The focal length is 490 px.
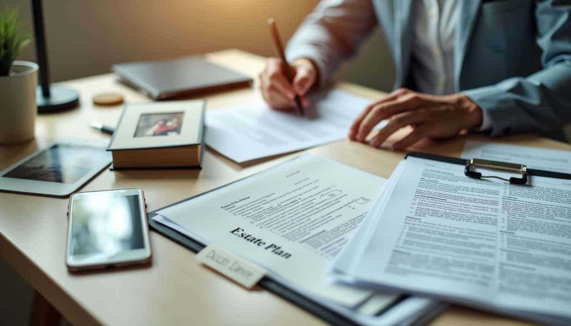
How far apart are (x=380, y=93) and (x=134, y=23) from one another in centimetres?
85

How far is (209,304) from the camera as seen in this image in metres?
0.44

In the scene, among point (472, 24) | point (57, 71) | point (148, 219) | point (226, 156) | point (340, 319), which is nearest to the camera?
point (340, 319)

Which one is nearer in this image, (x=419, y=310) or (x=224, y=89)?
(x=419, y=310)

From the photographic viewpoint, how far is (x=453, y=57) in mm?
1221

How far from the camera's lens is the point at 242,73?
1237 mm

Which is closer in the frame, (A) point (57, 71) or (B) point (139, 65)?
(B) point (139, 65)

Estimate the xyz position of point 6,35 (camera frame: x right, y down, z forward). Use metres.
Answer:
(-0.44, -0.20, 0.77)

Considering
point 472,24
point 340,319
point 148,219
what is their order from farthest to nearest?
point 472,24 → point 148,219 → point 340,319

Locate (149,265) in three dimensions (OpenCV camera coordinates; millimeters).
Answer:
(-138, 104, 497)

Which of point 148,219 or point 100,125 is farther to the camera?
point 100,125

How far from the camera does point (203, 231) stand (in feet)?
1.79

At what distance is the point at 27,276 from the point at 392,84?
2.15 meters

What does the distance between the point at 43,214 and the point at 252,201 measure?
0.84 ft

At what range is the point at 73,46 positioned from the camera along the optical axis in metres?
1.43

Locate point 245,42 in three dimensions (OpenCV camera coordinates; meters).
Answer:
(-0.15, -0.46, 1.88)

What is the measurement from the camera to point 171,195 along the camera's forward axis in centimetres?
64

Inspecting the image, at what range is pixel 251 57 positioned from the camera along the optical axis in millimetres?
1404

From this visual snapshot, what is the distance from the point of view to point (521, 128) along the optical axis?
86 cm

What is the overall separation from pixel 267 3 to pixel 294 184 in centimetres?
139

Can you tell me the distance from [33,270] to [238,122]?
481mm

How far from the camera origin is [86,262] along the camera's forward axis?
19.2 inches

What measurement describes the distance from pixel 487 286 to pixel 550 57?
2.41ft
